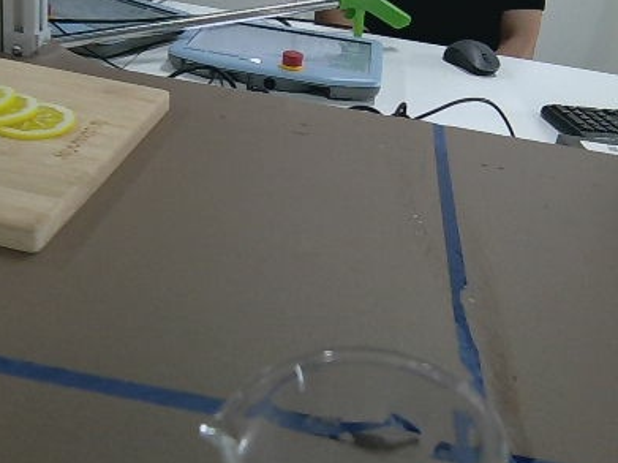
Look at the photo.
Q1. What's nearer the camera in this picture, the surface at column 87, row 304 or the surface at column 332, row 116? Answer in a sentence.
A1. Of the surface at column 332, row 116 and the surface at column 87, row 304, the one nearer the lens is the surface at column 87, row 304.

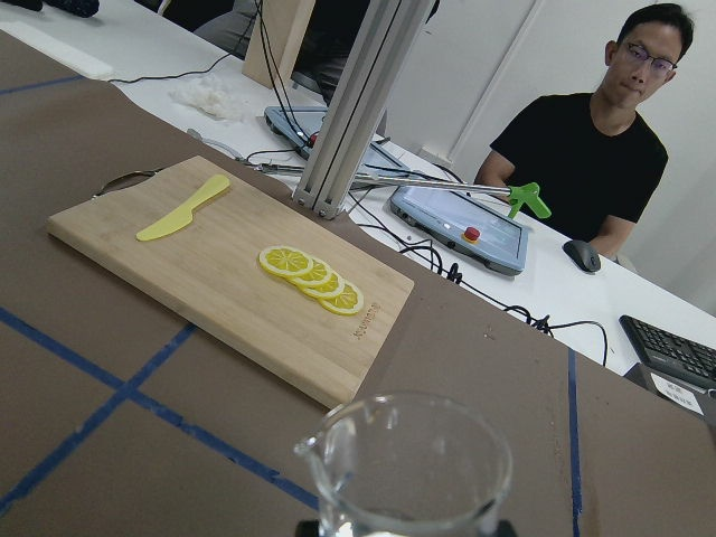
Q2. What's nearer the camera in this picture, the surface at column 547, row 198 or the surface at column 273, row 132? Answer in a sentence.
A2. Of the surface at column 273, row 132 and the surface at column 547, row 198, the one nearer the lens is the surface at column 273, row 132.

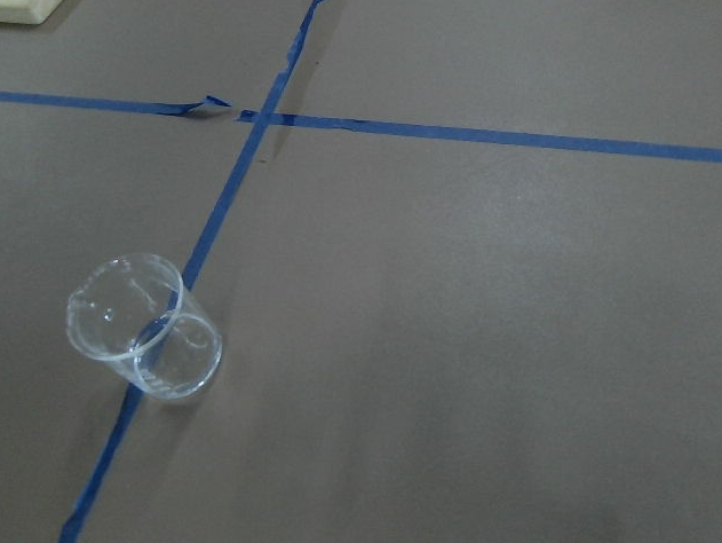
Q3. What's nearer the camera in this picture, the surface at column 507, row 282 or the surface at column 625, row 117? Answer in a sentence.
A3. Of the surface at column 625, row 117 and the surface at column 507, row 282, the one nearer the lens is the surface at column 507, row 282.

